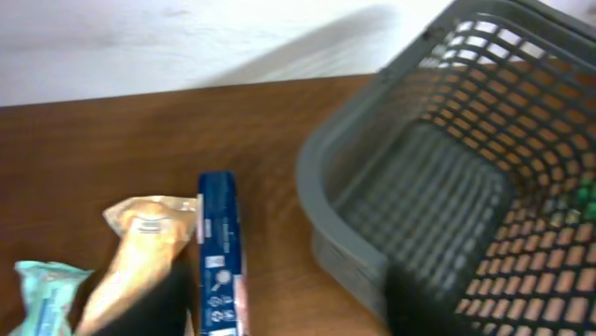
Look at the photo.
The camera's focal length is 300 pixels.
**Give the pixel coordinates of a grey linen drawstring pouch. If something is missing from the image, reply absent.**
absent

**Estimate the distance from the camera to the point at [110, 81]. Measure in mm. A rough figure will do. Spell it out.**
five hundred sixty-six millimetres

